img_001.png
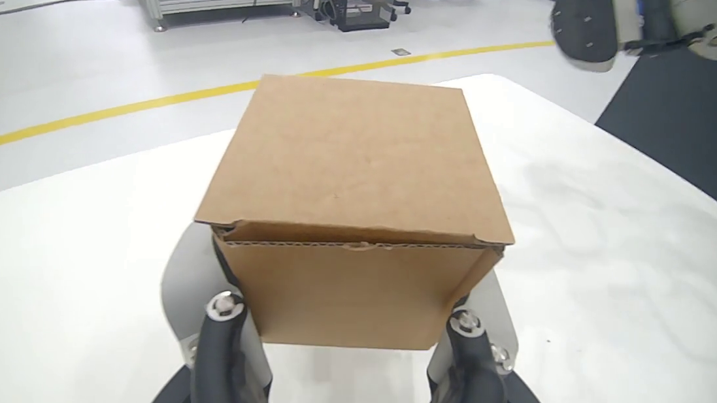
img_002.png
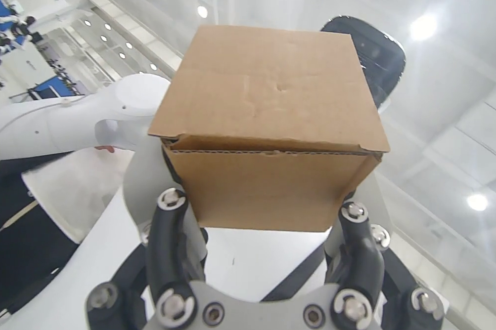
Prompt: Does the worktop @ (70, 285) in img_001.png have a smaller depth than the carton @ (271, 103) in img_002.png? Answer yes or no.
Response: No

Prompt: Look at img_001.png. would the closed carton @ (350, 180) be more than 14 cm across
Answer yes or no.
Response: No

